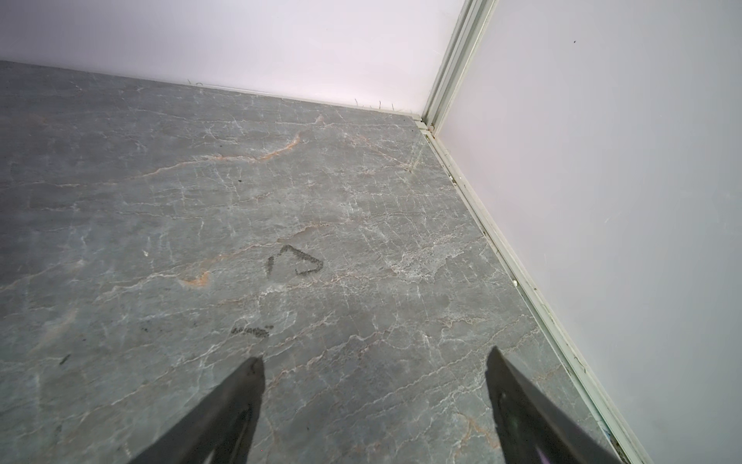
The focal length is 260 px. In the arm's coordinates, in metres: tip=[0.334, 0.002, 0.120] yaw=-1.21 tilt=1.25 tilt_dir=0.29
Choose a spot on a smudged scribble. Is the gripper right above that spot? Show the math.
Smudged scribble: at (252, 331)
Going straight down, the gripper lands at: (335, 426)
Gap right in the picture ≈ -0.067 m
Gap up in the picture ≈ 0.052 m
Picture right, in the arm's axes = (cos(yaw), sin(yaw)) = (cos(-1.21), sin(-1.21)) = (0.353, -0.936)
Picture up, in the arm's axes = (-sin(yaw), cos(yaw)) = (0.936, 0.353)
Move = gap right · picture right + gap up · picture up = -0.067 · (0.353, -0.936) + 0.052 · (0.936, 0.353) = (0.025, 0.081) m
New position = tip + move = (0.334, 0.002) + (0.025, 0.081) = (0.359, 0.083) m
Distance to move = √(0.025² + 0.081²) = 0.085 m
Lined up (within 0.02 m)? 0.085 ≥ 0.02, so no
